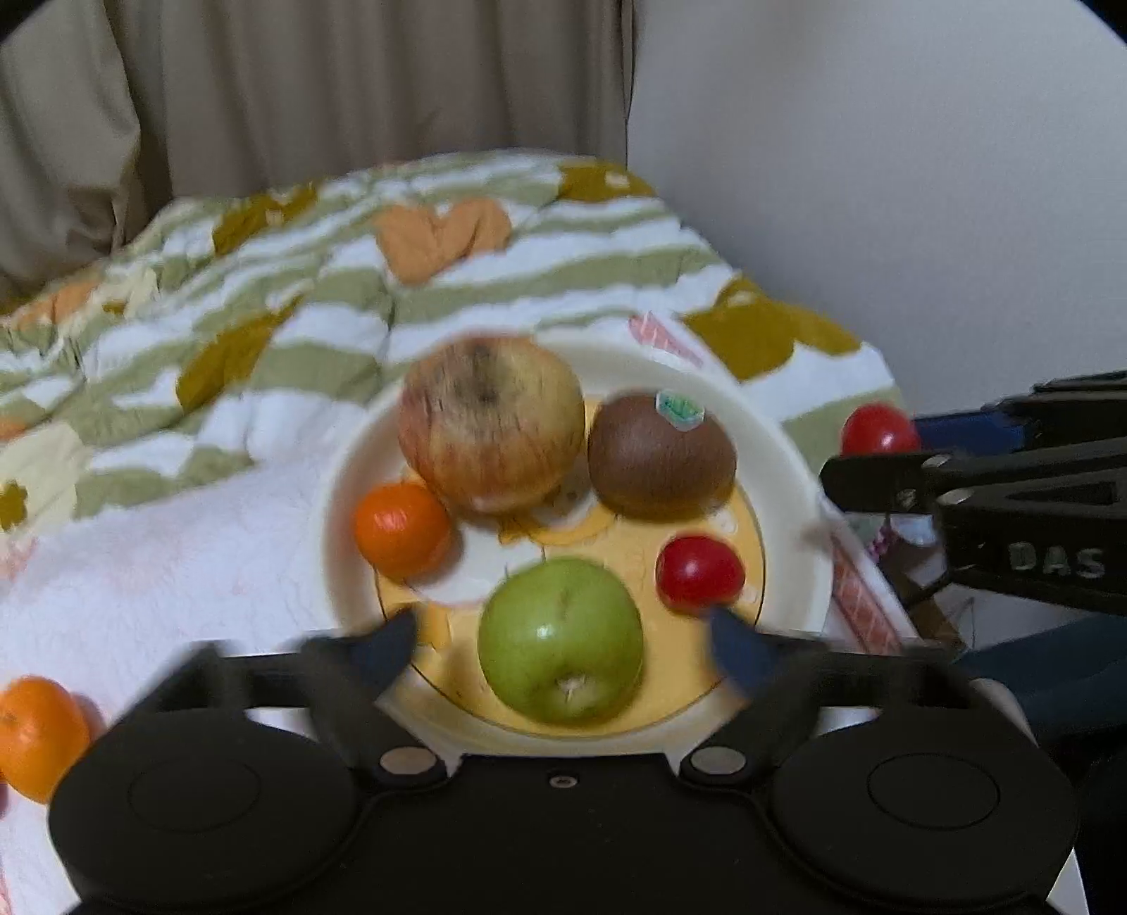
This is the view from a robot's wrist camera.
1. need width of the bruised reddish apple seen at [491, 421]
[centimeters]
Maybe 7.1 centimeters.
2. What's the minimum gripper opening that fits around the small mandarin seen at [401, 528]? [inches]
roughly 1.6 inches
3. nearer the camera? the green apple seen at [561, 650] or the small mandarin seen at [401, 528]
The green apple is in front.
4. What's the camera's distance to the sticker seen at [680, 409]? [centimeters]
Somewhere near 20.9 centimeters.
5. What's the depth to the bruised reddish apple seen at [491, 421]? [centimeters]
Roughly 18.3 centimeters from the viewpoint.
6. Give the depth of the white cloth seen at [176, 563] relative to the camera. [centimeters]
Estimated at 20.4 centimeters.
